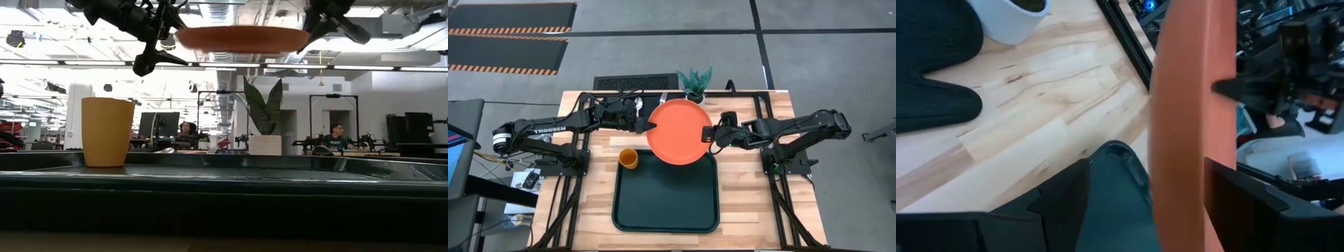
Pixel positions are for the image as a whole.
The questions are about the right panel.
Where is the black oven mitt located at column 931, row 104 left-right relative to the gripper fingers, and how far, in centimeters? I'd say 21.3 centimeters to the left.
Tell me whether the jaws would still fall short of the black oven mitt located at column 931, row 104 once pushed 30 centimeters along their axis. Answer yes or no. no
